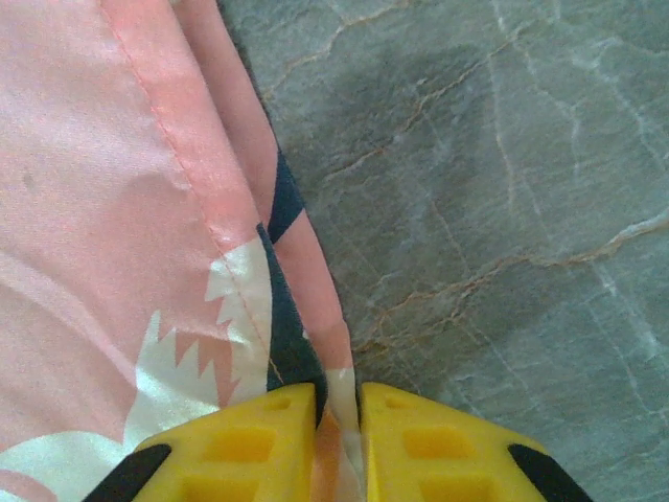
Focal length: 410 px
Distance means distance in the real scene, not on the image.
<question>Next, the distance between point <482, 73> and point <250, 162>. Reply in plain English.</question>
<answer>Estimated: 4 cm.</answer>
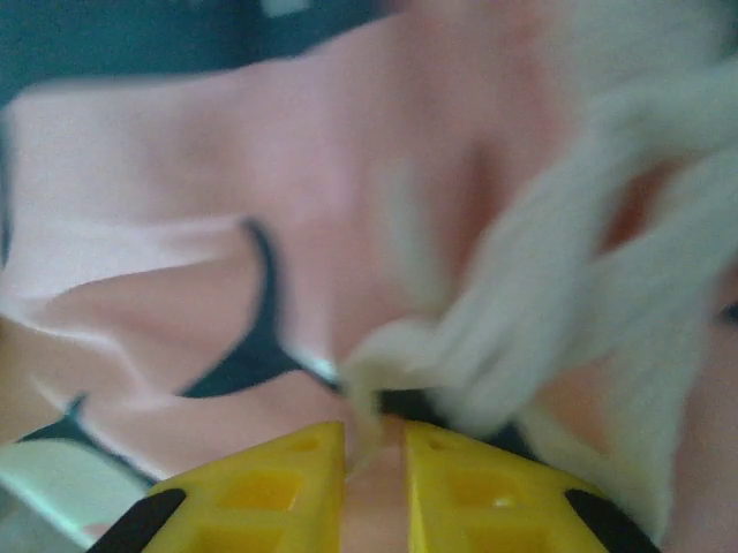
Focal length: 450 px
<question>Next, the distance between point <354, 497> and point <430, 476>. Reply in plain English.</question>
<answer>Estimated: 4 cm.</answer>
